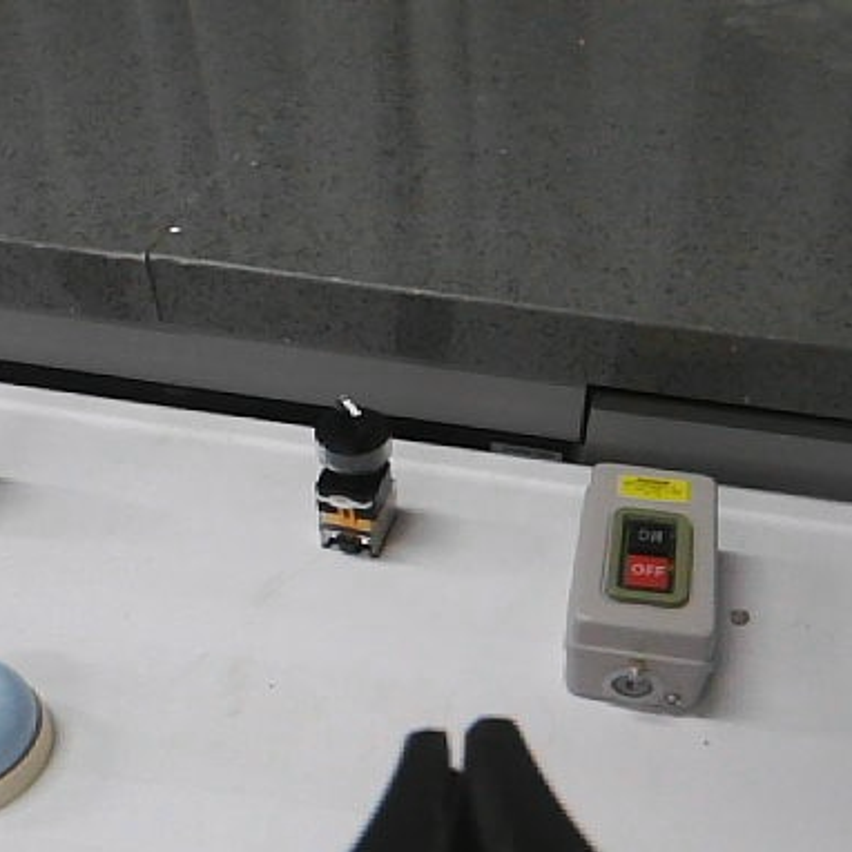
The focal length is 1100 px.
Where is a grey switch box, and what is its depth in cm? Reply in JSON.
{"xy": [641, 636], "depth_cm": 43.1}
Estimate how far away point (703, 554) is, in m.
0.460
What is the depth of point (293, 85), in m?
0.705
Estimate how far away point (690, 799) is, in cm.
42.9
